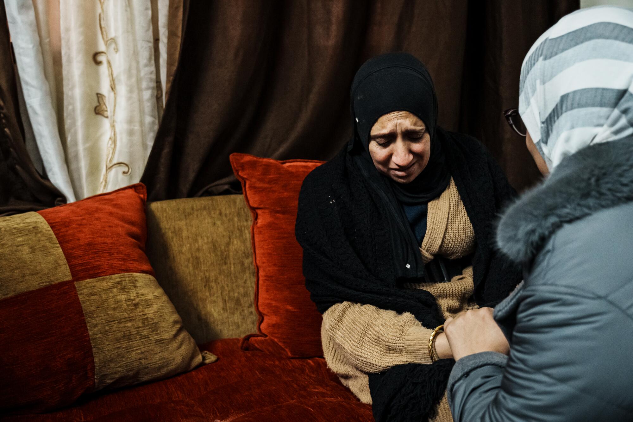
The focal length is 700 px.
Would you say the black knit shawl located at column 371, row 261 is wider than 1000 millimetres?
Nope

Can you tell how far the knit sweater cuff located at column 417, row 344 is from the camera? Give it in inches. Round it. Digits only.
51

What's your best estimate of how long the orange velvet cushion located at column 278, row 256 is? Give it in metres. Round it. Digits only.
0.46

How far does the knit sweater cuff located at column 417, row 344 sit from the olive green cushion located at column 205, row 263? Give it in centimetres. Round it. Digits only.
59

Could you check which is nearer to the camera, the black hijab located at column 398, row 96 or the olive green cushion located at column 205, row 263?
black hijab

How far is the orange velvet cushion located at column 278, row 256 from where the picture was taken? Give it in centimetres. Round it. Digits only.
161

